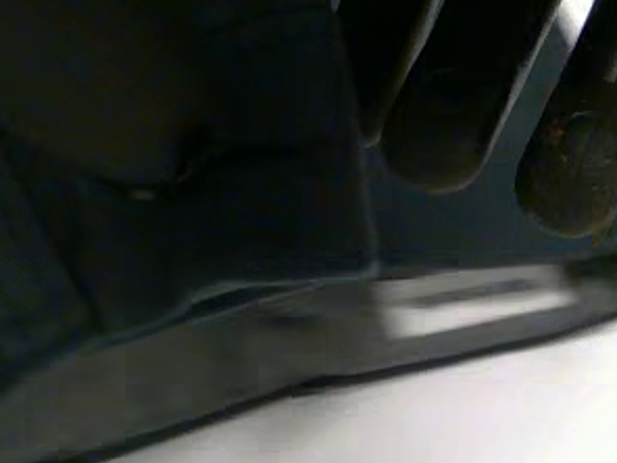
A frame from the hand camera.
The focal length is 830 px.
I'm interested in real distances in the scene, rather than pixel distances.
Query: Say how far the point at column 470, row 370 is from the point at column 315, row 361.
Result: 55 mm
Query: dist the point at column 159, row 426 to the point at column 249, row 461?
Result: 24 mm
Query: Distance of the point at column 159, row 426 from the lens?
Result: 185 mm
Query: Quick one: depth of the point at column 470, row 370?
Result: 241 mm
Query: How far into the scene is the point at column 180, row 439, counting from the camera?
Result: 188 mm
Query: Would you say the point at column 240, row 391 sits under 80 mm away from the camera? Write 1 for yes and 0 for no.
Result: 0
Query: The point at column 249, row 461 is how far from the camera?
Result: 194 mm
